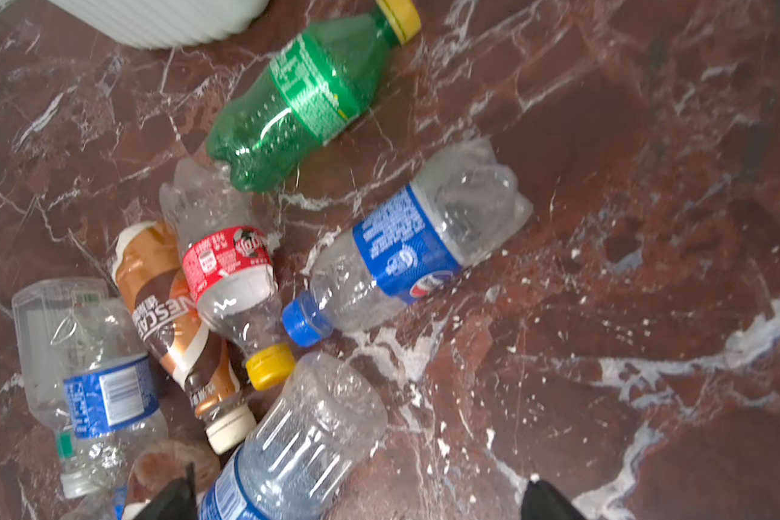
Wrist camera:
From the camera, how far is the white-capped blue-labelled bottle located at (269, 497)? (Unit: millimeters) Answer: Close to 220 mm.
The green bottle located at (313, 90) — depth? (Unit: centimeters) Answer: Maybe 25.1 cm.
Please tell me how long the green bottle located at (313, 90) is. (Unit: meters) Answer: I'd say 0.151 m.
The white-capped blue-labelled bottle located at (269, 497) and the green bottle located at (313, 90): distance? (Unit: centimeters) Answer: I get 22.1 cm.
